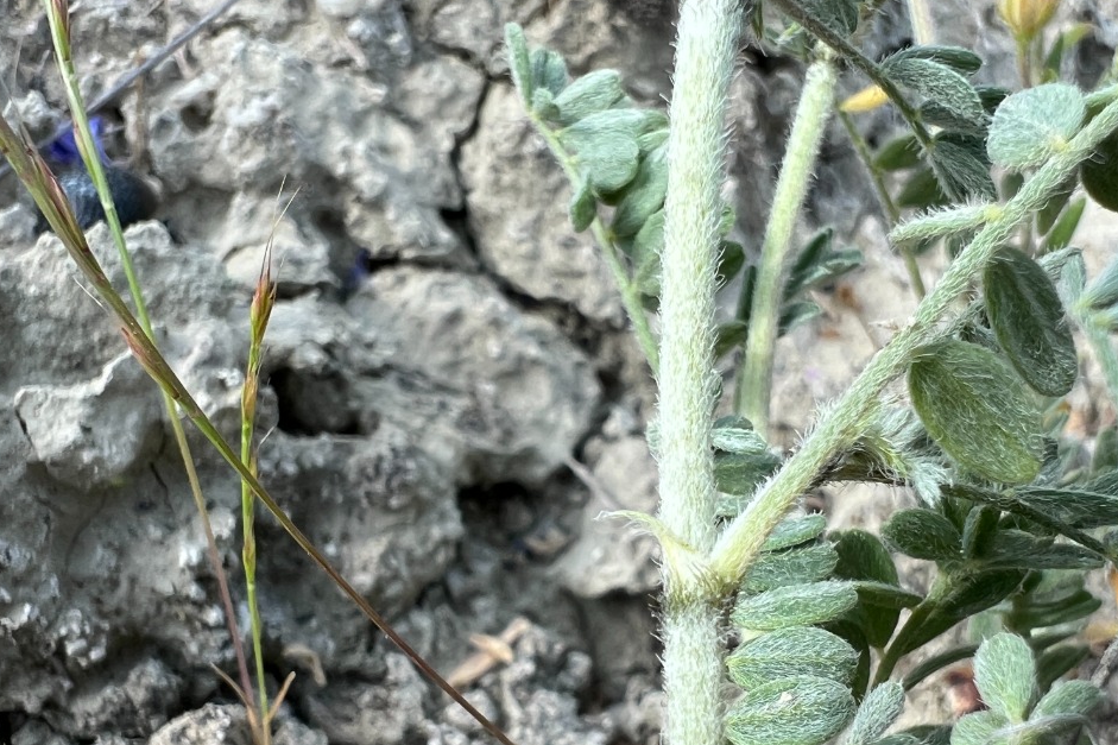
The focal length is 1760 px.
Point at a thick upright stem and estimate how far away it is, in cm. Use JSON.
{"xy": [782, 240], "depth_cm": 16.2}
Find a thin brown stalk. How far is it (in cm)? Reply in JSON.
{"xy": [251, 536], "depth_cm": 15.6}
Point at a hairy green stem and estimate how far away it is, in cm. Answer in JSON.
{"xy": [967, 275], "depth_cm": 11.8}
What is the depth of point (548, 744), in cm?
18.4
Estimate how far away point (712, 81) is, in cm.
12.4
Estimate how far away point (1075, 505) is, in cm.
12.7
